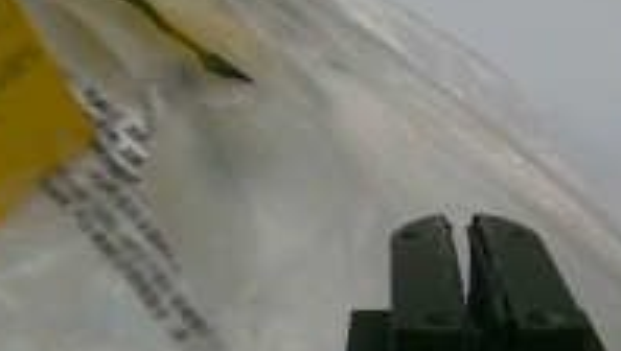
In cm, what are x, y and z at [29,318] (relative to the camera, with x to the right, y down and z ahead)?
(-6.0, 3.1, 15.5)

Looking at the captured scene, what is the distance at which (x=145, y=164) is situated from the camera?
0.17 metres

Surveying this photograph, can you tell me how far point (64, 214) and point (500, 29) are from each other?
4.95 inches

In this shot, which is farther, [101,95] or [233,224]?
[101,95]

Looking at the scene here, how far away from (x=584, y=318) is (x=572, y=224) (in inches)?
3.36

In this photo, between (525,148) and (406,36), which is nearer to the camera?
(525,148)

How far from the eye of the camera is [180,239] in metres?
0.16

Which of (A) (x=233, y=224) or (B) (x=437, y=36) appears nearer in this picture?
(A) (x=233, y=224)

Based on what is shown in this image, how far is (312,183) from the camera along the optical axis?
0.547 feet

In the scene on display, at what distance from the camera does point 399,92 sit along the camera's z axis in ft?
0.59

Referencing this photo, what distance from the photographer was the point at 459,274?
0.09 metres

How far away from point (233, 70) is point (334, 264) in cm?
6.2

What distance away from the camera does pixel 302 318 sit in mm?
138

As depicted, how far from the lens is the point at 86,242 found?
6.48 inches

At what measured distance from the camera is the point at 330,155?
171mm

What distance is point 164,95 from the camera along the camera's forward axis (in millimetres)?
185

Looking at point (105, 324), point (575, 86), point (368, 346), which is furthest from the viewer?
point (575, 86)

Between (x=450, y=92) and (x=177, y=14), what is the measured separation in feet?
0.24

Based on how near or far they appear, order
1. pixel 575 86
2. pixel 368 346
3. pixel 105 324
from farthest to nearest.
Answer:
1. pixel 575 86
2. pixel 105 324
3. pixel 368 346

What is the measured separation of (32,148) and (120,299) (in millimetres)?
43

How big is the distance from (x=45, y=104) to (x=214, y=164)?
0.126ft

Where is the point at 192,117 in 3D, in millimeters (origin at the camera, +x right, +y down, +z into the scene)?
(-28, -14, 180)

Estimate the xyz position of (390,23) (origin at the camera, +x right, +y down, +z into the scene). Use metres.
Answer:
(0.023, -0.041, 0.192)
